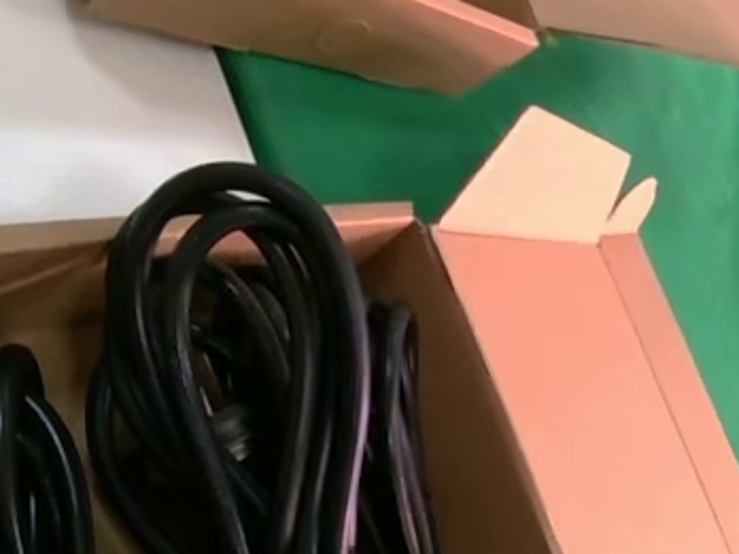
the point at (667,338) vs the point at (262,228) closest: the point at (262,228)
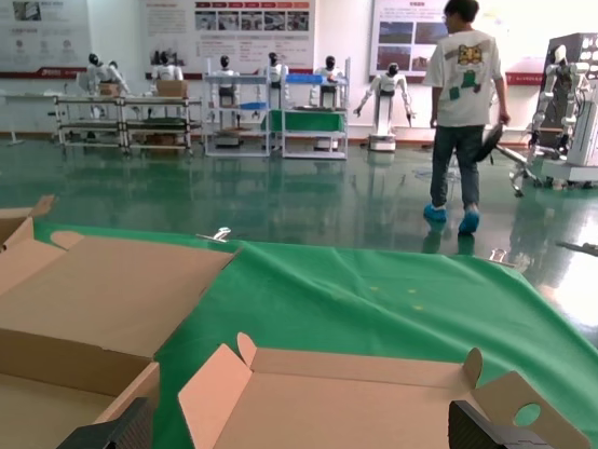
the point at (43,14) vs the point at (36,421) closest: the point at (36,421)
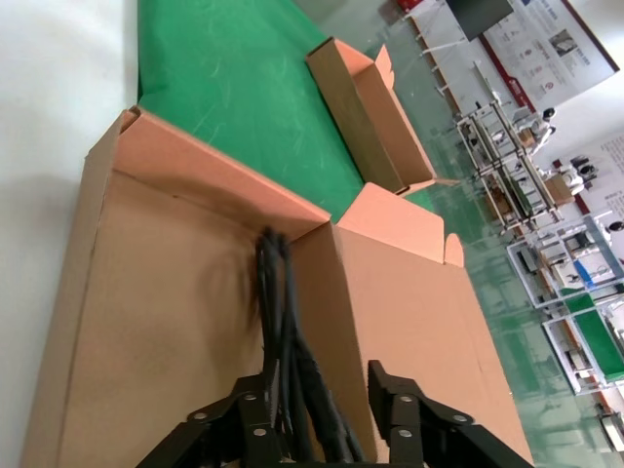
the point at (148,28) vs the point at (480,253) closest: the point at (148,28)
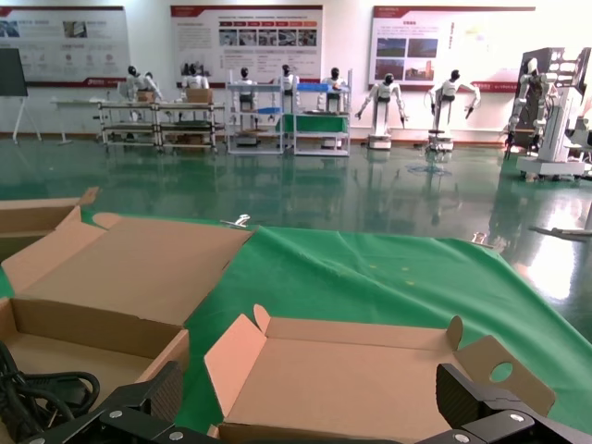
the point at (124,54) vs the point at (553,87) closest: the point at (553,87)
